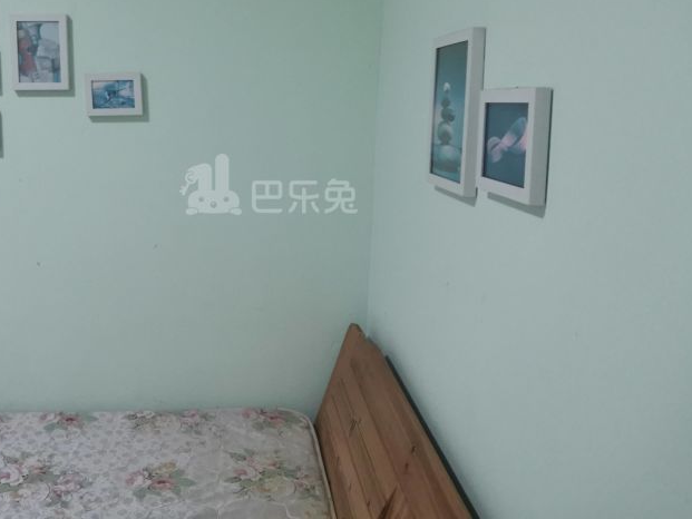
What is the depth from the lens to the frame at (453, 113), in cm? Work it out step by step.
Edges: (460, 30), (451, 194)
Real size across the view ≈ 31.6 cm
Size in the image = √((460 - 451)² + (194 - 30)²) = 164 px
Focal length ≈ 700 px
Distance from the camera = focal length · real size / size in the image = 700 · 31.6 / 164 = 134.9 cm
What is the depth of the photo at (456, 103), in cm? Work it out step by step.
Edges: (461, 30), (451, 194)
Real size across the view ≈ 31.6 cm
Size in the image = √((461 - 451)² + (194 - 30)²) = 164 px
Distance from the camera = focal length · real size / size in the image = 700 · 31.6 / 164 = 134.9 cm
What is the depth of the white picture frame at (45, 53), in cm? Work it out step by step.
Edges: (41, 15), (41, 91)
Real size across the view ≈ 22.3 cm
Size in the image = 91 - 15 = 76 px
Distance from the camera = focal length · real size / size in the image = 700 · 22.3 / 76 = 205.4 cm
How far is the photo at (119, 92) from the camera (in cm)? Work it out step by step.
Edges: (87, 94), (144, 94)
Real size across the view ≈ 16.7 cm
Size in the image = 144 - 87 = 57 px
Distance from the camera = focal length · real size / size in the image = 700 · 16.7 / 57 = 205.1 cm
